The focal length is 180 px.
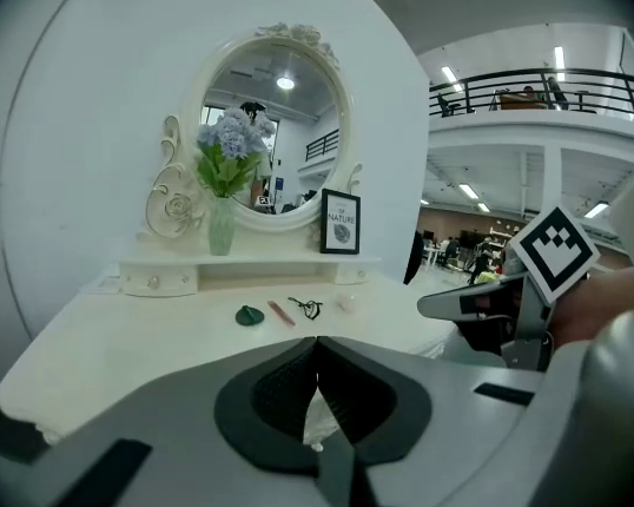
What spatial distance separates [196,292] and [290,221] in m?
0.32

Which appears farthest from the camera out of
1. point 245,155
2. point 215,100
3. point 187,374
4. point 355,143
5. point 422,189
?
point 422,189

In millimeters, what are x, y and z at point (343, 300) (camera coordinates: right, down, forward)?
(63, 110, 412)

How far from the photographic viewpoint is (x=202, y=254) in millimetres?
361

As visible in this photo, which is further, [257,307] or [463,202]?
[463,202]

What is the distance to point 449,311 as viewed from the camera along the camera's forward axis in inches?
6.42

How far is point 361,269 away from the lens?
22.80 inches

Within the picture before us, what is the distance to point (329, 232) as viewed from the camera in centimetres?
55.5

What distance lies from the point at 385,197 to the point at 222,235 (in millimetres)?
692

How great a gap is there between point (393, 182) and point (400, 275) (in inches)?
21.93

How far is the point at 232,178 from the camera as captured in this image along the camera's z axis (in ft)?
1.05

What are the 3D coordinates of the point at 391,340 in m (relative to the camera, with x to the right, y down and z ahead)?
(0.147, 0.169, 0.316)

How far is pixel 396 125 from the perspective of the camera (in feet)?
2.30

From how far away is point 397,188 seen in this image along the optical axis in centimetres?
80.3

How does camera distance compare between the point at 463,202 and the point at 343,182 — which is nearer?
the point at 343,182

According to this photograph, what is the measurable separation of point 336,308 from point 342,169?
0.46m

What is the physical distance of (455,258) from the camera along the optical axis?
15.446 feet

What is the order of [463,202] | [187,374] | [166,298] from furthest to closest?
1. [463,202]
2. [166,298]
3. [187,374]

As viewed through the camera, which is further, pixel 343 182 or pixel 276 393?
pixel 343 182

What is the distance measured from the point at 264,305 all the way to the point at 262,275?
0.571 feet

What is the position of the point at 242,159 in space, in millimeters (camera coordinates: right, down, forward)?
(-143, -182, 305)

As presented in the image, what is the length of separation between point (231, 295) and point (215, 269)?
0.12 m

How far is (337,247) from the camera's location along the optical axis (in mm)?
571
